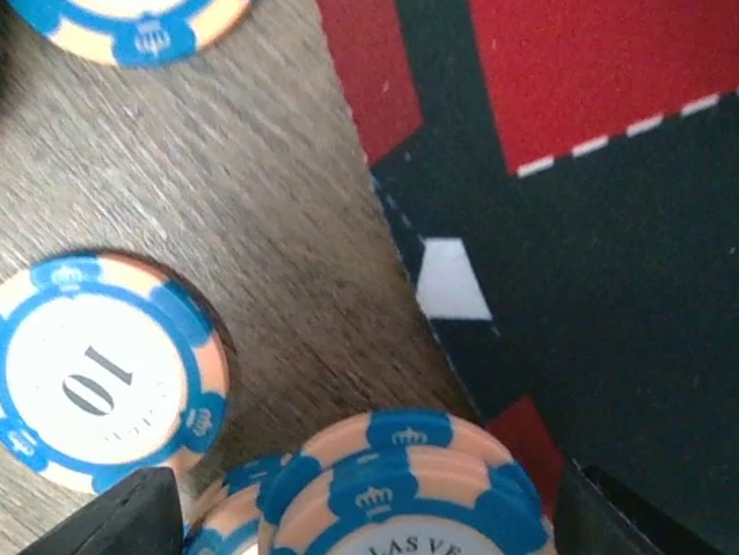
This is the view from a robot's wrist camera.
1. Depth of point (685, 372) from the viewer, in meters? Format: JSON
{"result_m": 0.095}
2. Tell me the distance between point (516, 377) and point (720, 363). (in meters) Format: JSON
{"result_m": 0.030}
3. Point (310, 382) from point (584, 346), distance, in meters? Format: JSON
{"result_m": 0.042}
